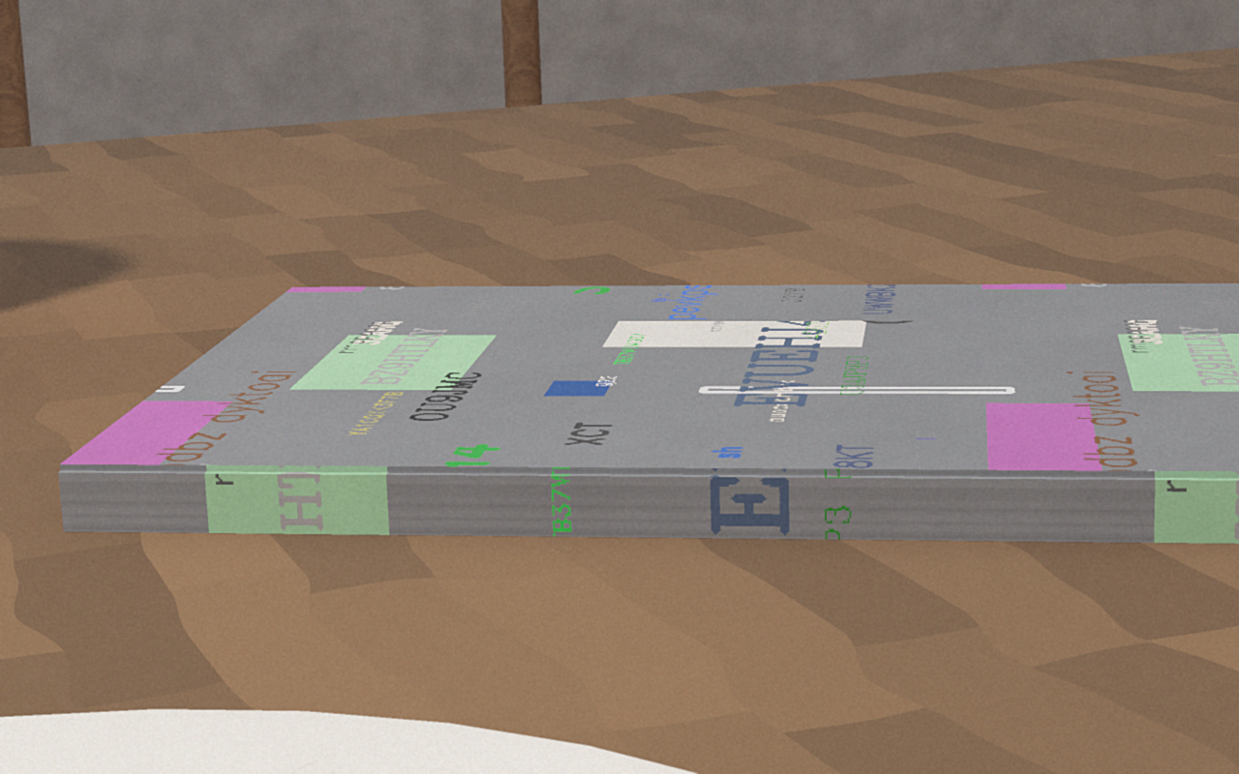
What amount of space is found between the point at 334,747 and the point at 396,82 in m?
3.360

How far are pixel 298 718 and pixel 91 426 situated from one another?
19.5 cm

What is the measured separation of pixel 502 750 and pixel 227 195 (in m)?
0.452

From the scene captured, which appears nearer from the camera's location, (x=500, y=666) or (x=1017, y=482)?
(x=500, y=666)

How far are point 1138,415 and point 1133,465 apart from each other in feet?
0.092

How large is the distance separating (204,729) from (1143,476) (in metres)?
0.153

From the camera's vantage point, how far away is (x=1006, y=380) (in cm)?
39.2

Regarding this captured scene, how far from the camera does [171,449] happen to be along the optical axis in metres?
0.367

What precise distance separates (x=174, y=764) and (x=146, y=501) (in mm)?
129

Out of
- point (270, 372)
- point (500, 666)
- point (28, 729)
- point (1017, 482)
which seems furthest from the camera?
point (270, 372)

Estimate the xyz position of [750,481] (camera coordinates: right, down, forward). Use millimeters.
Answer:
(18, 13, 346)

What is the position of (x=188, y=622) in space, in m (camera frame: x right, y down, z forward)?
(-0.056, 0.031, 0.320)

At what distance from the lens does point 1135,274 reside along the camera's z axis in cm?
52.2

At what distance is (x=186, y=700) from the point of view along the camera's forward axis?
0.960 feet

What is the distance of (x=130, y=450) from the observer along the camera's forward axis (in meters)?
0.367

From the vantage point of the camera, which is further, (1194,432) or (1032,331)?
(1032,331)

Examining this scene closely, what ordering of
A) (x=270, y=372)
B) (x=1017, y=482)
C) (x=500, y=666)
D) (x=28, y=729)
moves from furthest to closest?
(x=270, y=372) → (x=1017, y=482) → (x=500, y=666) → (x=28, y=729)

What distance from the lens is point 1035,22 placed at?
3651mm

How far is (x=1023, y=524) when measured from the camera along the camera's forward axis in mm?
342

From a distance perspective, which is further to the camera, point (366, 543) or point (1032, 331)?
point (1032, 331)

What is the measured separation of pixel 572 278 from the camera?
0.537m

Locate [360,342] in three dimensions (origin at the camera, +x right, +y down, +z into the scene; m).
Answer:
(-0.046, -0.008, 0.435)

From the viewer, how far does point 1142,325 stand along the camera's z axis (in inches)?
16.84
